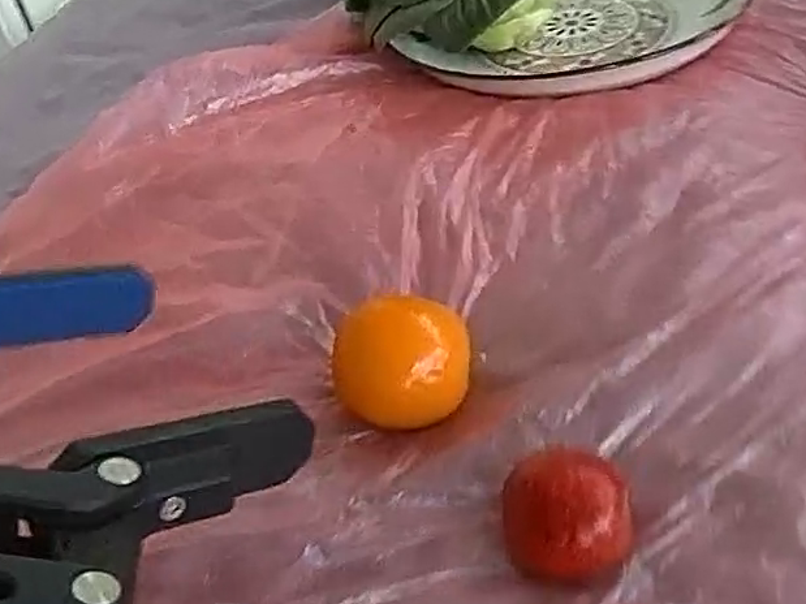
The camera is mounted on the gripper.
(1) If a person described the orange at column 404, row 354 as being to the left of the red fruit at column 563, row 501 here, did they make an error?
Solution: No
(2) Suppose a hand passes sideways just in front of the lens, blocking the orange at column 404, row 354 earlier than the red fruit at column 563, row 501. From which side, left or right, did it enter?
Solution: Left
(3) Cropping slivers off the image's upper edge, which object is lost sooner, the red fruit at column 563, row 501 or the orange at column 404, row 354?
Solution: The orange
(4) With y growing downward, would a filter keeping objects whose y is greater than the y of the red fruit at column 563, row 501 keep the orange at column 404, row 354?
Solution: No
